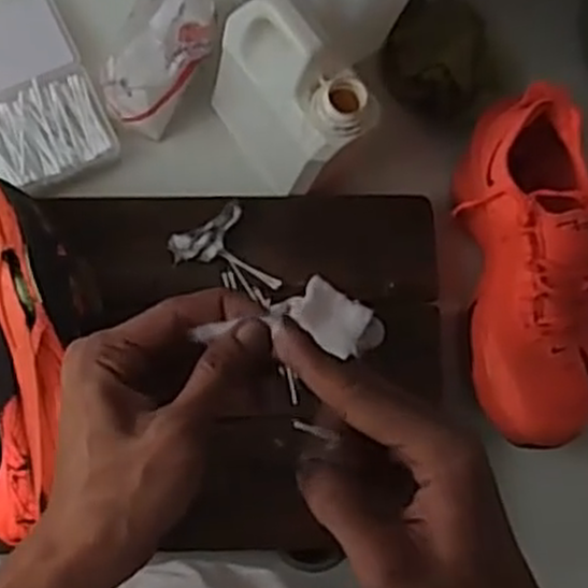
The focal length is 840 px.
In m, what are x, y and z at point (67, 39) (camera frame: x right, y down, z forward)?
(-0.198, -0.221, 0.719)

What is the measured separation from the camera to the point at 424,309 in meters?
0.707

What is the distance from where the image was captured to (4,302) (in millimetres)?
555

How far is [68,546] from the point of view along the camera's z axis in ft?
1.092

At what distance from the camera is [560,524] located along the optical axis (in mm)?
783

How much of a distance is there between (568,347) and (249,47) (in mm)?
338

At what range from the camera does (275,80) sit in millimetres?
616

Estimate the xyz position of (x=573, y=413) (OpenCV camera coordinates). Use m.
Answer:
(0.217, 0.095, 0.693)

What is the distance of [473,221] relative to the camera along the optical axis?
0.753m

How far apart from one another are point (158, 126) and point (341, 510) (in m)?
0.478

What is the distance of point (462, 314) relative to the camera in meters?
0.742

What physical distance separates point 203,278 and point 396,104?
25.5cm

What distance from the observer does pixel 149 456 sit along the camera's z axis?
0.334 meters

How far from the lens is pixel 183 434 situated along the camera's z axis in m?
0.336

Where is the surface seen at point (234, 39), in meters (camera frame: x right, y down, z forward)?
(-0.045, -0.187, 0.624)

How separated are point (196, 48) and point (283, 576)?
420mm

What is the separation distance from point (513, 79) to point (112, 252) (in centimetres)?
40.2
